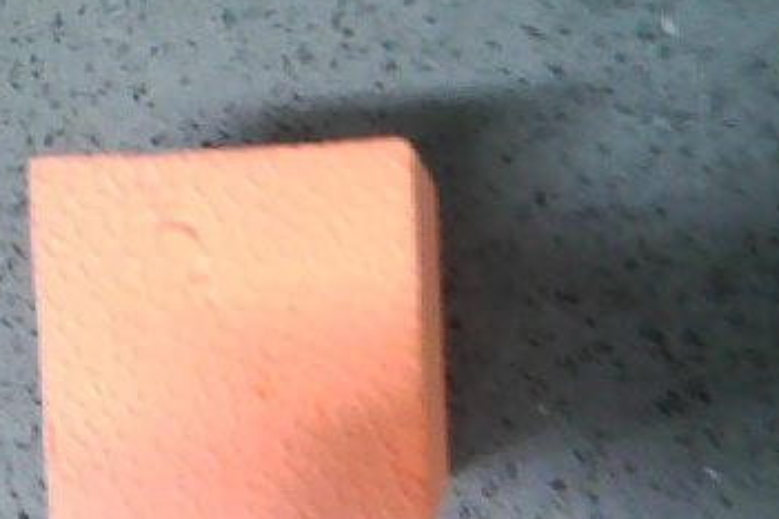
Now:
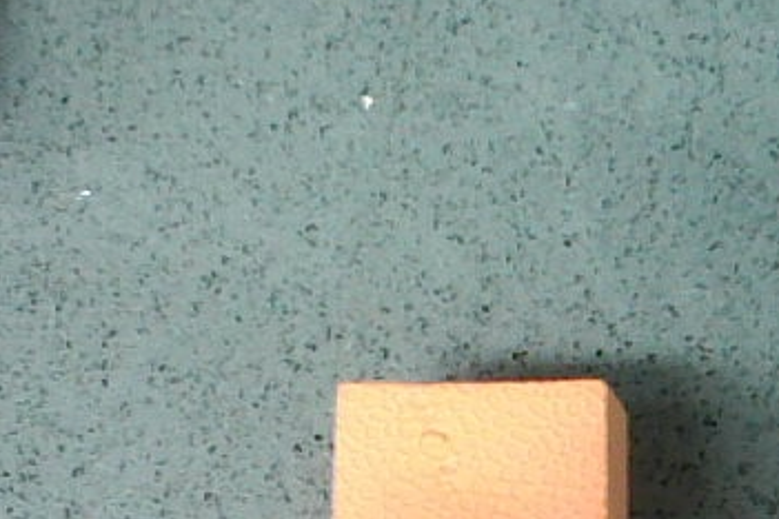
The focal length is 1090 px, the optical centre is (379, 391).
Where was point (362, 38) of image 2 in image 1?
out of view
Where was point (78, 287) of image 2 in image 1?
out of view
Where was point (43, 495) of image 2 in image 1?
out of view
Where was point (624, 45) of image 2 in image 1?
out of view
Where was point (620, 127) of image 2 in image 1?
out of view
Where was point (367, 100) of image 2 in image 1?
out of view
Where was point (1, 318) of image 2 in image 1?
out of view
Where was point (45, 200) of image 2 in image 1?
out of view
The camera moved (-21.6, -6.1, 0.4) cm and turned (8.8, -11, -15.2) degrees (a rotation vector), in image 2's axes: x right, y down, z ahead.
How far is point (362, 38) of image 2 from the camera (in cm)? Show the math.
Match in image 1: out of view, so can't triangulate
Depth ≈ 32.3 cm
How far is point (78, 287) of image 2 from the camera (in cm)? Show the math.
Match in image 1: out of view, so can't triangulate
Depth ≈ 33.6 cm
